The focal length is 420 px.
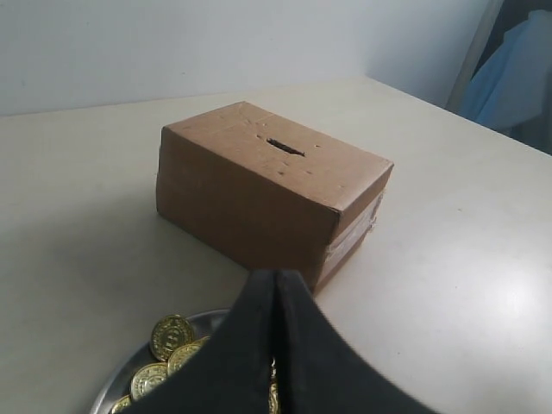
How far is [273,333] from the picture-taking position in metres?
0.10

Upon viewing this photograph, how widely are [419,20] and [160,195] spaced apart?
0.96 meters

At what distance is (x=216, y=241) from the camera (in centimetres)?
42.3

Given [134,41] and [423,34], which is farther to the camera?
[423,34]

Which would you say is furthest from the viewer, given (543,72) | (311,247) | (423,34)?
(543,72)

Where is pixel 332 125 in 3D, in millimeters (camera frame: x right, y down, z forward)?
(106, -113, 771)

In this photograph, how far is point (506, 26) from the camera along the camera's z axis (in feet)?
5.16

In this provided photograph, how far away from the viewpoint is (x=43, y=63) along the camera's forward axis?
587mm

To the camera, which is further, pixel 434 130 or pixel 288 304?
pixel 434 130

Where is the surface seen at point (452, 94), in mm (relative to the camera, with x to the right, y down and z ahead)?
(657, -344, 1578)

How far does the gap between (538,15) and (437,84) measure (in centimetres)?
50.7

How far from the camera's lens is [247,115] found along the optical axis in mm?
472

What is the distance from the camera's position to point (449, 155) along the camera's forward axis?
0.74 metres

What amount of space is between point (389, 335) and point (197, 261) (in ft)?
0.62

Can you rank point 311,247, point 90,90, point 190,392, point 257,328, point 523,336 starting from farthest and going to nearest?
point 90,90 > point 523,336 > point 311,247 > point 257,328 > point 190,392

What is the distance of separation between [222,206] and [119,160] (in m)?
0.21

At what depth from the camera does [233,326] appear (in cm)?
8.5

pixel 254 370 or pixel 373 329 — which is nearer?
pixel 254 370

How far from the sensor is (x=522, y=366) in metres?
0.37

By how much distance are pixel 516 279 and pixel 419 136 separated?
0.38m

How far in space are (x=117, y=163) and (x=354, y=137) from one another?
15.65 inches

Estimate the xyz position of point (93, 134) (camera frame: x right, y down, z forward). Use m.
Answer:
(-0.249, -0.073, 0.588)

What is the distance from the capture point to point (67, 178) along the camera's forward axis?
49.0 centimetres
